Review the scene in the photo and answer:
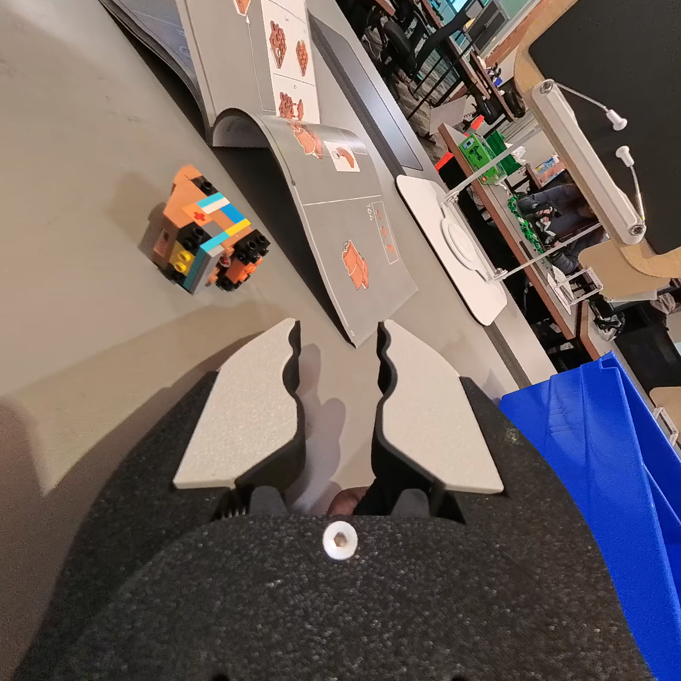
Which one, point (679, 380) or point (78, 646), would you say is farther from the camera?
point (679, 380)

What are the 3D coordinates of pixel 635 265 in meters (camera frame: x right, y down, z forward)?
(0.351, -0.089, 0.339)

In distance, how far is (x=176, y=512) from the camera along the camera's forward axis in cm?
5.7

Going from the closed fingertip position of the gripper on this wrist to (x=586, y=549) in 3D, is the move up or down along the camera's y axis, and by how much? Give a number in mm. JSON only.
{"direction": "down", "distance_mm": 47}

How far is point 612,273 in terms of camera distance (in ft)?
4.476

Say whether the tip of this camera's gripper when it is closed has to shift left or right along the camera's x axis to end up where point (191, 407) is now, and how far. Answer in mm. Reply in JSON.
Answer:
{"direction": "left", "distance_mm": 41}

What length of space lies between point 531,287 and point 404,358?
5.376 ft

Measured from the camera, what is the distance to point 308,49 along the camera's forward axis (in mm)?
231

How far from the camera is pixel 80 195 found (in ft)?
0.422

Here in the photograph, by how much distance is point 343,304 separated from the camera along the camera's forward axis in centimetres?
19.9

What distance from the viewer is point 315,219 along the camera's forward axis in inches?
7.35

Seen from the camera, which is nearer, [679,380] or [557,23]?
[557,23]

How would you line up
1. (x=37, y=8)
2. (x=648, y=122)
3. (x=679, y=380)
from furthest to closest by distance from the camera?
(x=679, y=380) > (x=648, y=122) > (x=37, y=8)

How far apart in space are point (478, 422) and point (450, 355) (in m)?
0.218

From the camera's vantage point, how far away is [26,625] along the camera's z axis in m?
0.078

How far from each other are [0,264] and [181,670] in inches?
5.54

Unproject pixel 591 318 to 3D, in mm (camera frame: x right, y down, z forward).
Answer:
(1400, -122, 1592)

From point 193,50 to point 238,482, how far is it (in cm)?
23.0

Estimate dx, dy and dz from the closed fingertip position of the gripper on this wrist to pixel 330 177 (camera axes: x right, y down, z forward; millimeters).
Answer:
(-7, -108, 60)

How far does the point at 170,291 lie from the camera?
0.451 ft

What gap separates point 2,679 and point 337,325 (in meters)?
0.181

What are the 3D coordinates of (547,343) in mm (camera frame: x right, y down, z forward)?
(1255, 16, 1735)

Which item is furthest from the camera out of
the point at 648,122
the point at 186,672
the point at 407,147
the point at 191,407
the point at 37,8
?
the point at 407,147

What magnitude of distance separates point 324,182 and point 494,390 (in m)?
0.270

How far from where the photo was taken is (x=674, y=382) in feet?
5.529

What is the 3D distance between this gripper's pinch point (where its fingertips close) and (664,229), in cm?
42.0
